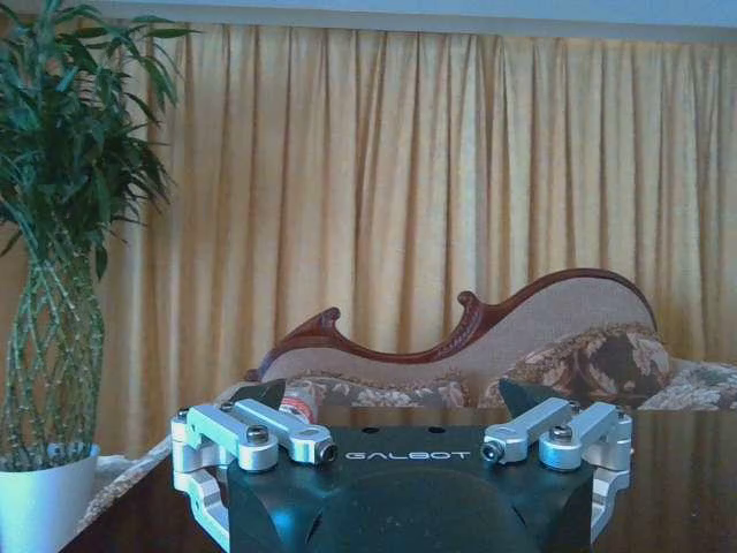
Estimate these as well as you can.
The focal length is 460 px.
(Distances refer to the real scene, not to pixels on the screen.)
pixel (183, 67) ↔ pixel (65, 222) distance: 1.16 m
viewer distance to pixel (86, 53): 1.77 m
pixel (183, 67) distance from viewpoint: 2.36 m
